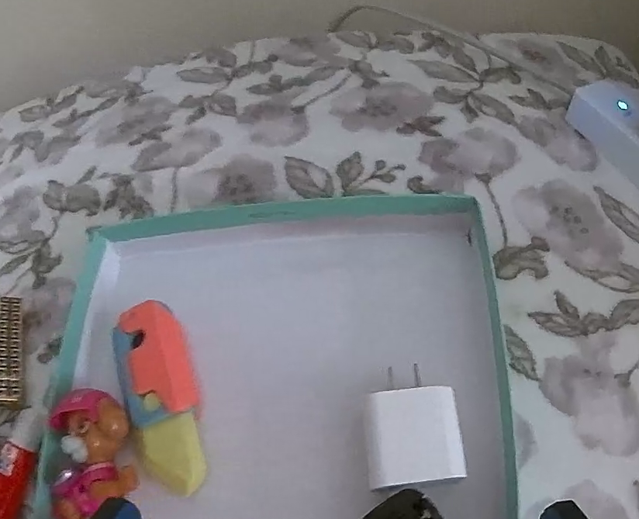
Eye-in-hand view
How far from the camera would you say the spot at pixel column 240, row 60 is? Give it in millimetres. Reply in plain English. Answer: In camera coordinates, the spot at pixel column 240, row 60 has a depth of 422 mm.
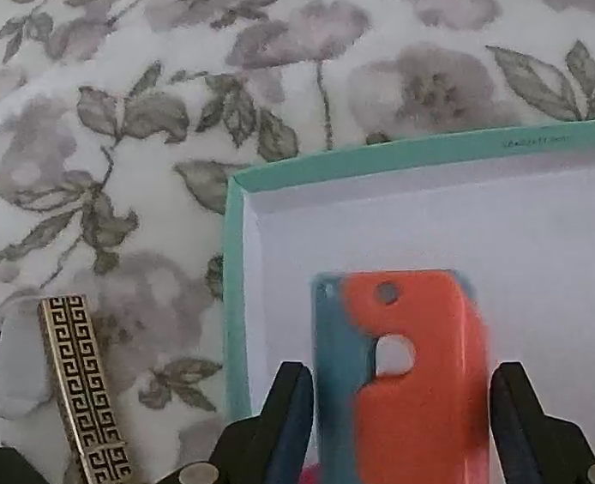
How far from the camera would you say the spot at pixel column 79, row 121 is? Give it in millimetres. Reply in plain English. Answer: In camera coordinates, the spot at pixel column 79, row 121 has a depth of 261 mm.
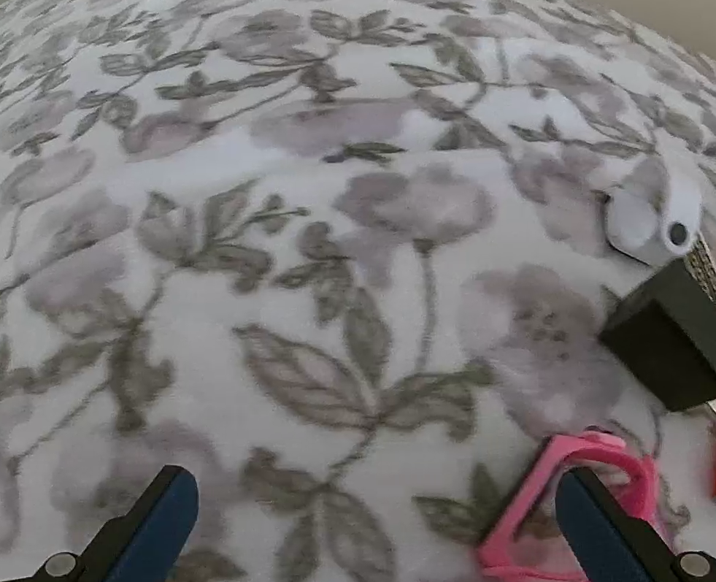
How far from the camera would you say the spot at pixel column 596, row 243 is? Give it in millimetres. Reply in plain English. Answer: In camera coordinates, the spot at pixel column 596, row 243 has a depth of 190 mm.
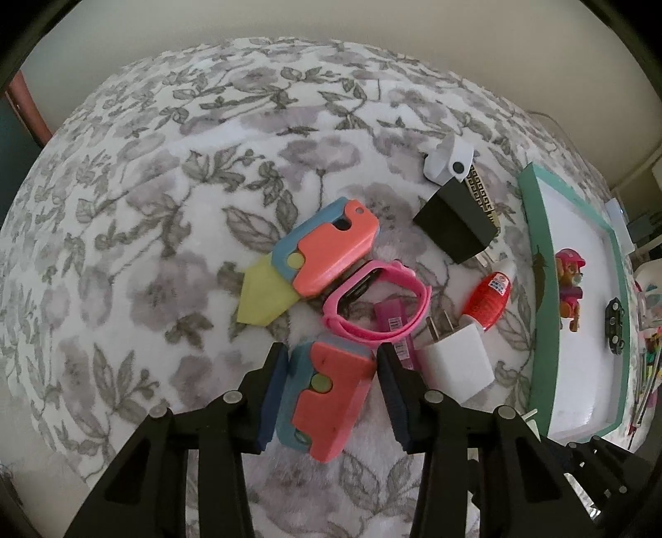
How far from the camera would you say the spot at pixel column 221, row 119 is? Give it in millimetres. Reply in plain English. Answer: In camera coordinates, the spot at pixel column 221, row 119 has a depth of 207 mm.
